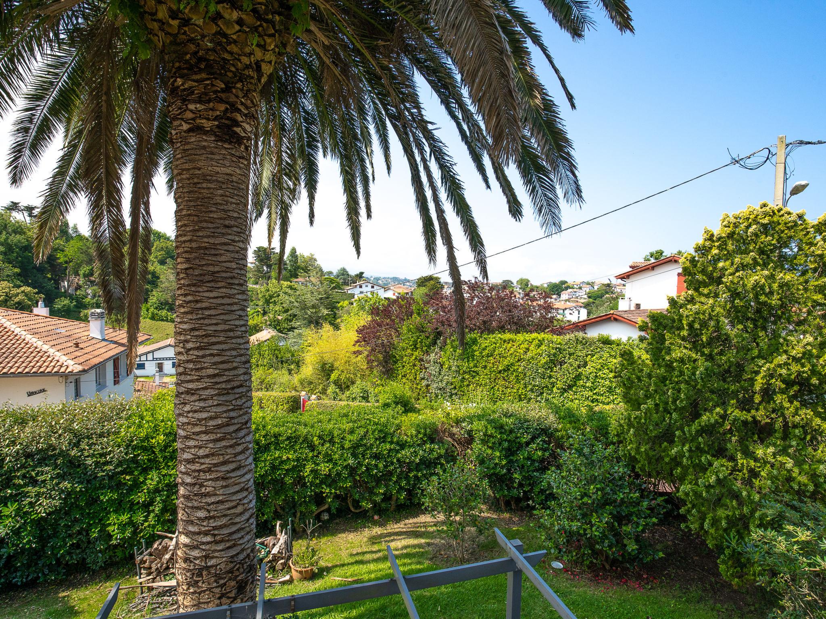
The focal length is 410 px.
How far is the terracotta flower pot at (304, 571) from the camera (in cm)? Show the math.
Edge pixels: (290, 568), (316, 568)
Actual size ≈ 32.6 cm
Apparent size = 316 - 290 = 26 px
Distance = focal length * actual size / apparent size = 410 * 32.6 / 26 = 514.1 cm
